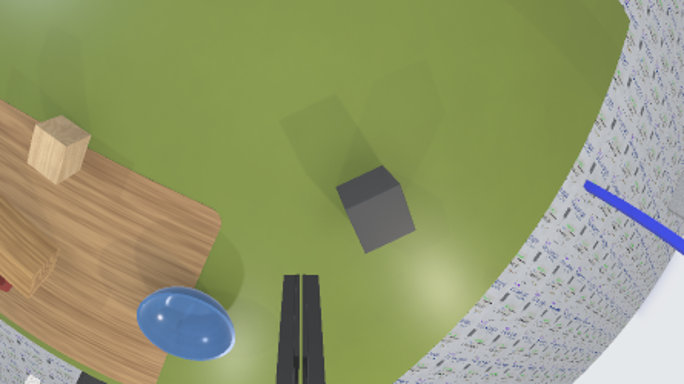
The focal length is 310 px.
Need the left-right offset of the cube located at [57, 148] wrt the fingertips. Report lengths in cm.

left 17.4 cm

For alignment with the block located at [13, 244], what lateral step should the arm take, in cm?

left 26.7 cm

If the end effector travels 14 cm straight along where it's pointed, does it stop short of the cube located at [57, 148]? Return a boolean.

false

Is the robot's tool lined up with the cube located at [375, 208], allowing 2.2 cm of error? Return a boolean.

false

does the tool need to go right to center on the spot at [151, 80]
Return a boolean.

false

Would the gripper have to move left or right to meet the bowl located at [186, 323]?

left

